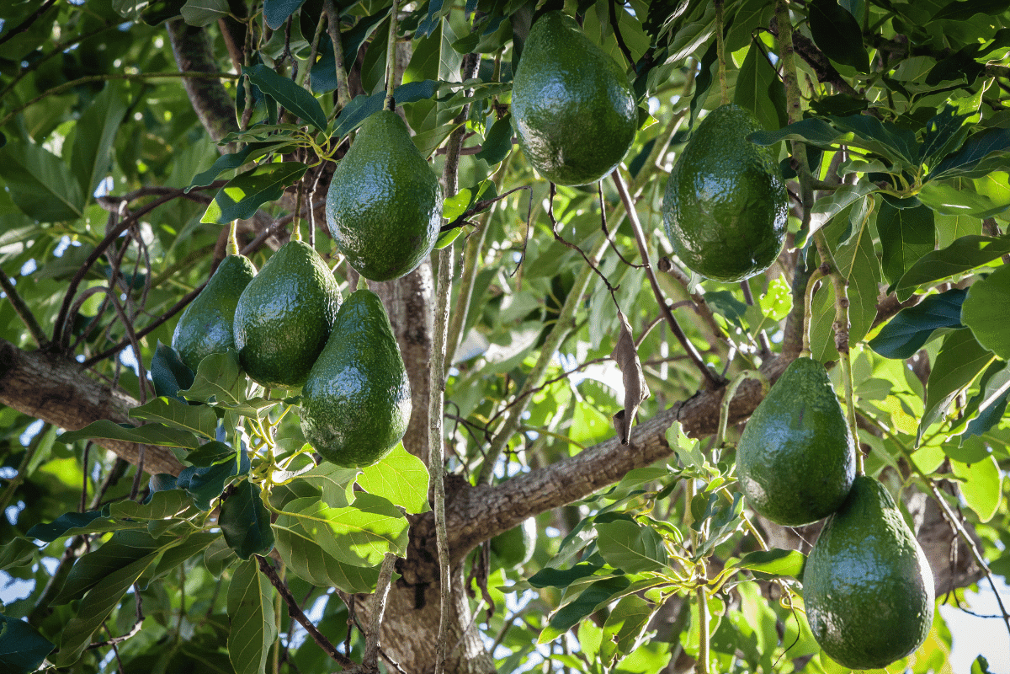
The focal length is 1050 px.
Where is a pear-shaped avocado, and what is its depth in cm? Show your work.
Position in the image: (725, 200)
Opposite edges: (723, 105), (727, 279)
Size in pixels = √((727 − 723)² + (279 − 105)²) = 174 px
Actual size ≈ 12.4 cm
Depth = focal length × actual size ÷ size in pixels = 1050 × 12.4 ÷ 174 = 74.8 cm
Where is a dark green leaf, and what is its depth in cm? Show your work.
Position in the image: (132, 435)
Opposite edges: (60, 435), (199, 441)
Size in pixels = √((199 − 60)² + (441 − 435)²) = 139 px
Actual size ≈ 11.1 cm
Depth = focal length × actual size ÷ size in pixels = 1050 × 11.1 ÷ 139 = 83.8 cm
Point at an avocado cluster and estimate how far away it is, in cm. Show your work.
Position in the image: (307, 348)
Opposite edges: (214, 273), (406, 429)
Size in pixels = √((406 − 214)² + (429 − 273)²) = 247 px
Actual size ≈ 18.6 cm
Depth = focal length × actual size ÷ size in pixels = 1050 × 18.6 ÷ 247 = 79.1 cm
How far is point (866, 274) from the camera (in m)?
0.936
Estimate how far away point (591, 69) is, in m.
0.746
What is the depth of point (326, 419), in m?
0.756
